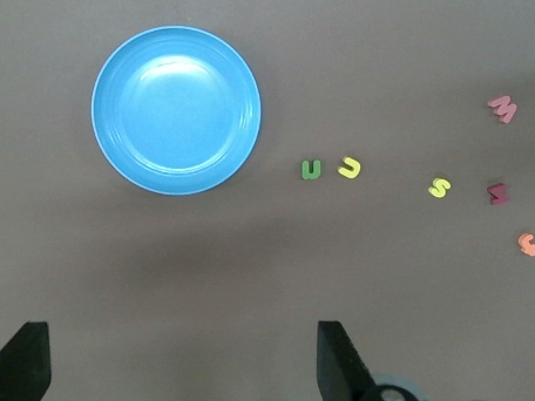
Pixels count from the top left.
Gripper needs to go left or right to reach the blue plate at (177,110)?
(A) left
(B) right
A
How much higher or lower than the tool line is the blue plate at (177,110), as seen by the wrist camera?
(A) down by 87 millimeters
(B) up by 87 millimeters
B
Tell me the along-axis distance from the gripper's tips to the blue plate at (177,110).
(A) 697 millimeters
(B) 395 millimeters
B
